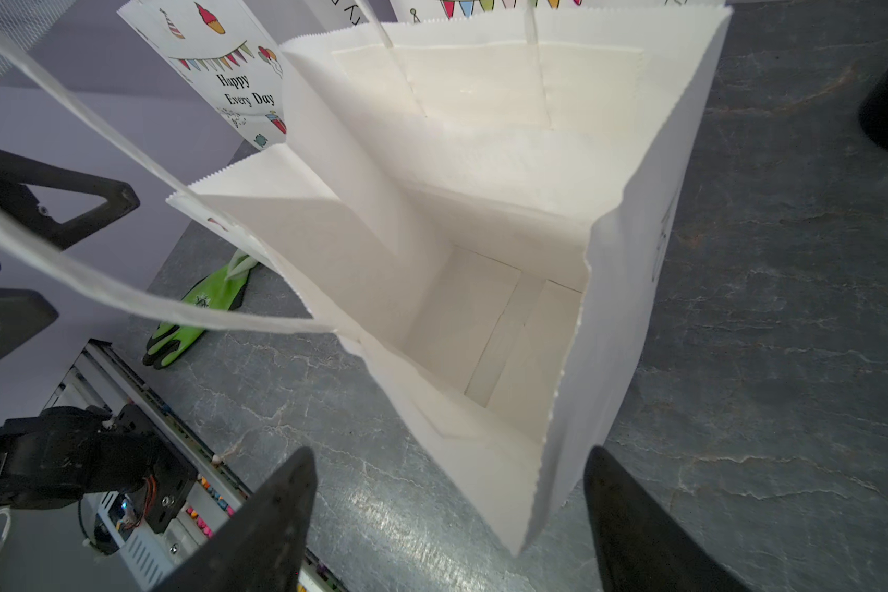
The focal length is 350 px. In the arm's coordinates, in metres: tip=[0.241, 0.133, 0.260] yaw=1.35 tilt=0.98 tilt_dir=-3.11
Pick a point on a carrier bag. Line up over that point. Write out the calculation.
Carrier bag: pixel (484, 155)
Going straight down, the gripper lands at: (548, 466)
Offset right in the image ≈ 0.001 m
Offset up in the image ≈ 0.155 m
Image right, in the arm's axes = (cos(yaw), sin(yaw)) = (cos(1.35), sin(1.35)) = (0.219, 0.976)
Image up, in the arm's axes = (-sin(yaw), cos(yaw)) = (-0.976, 0.219)
Move = offset right * image right + offset up * image up = 0.001 * (0.219, 0.976) + 0.155 * (-0.976, 0.219) = (-0.151, 0.035) m
Target = tip + move = (0.241, 0.133) + (-0.151, 0.035) = (0.090, 0.168) m
Distance to move = sqrt((-0.151)^2 + 0.035^2) = 0.155 m
Already lined up (within 0.02 m)? 0.155 >= 0.02, so no
